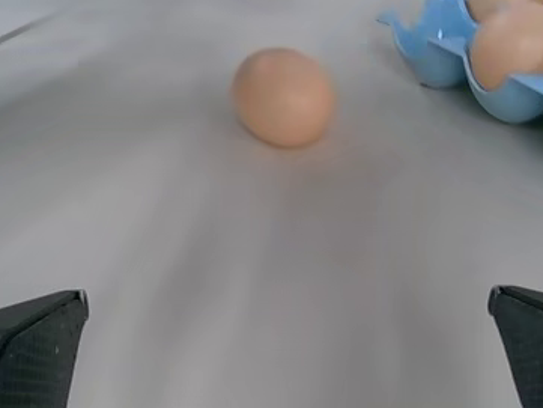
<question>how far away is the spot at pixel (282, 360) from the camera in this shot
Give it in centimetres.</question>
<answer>18.5</answer>
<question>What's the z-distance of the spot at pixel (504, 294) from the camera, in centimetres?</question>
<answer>10.0</answer>
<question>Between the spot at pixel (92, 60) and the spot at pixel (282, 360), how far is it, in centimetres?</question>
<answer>23.1</answer>
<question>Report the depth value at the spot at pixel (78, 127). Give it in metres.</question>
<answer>0.292</answer>
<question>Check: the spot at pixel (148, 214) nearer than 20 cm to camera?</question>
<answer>nope</answer>
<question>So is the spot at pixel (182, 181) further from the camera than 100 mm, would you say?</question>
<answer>yep</answer>
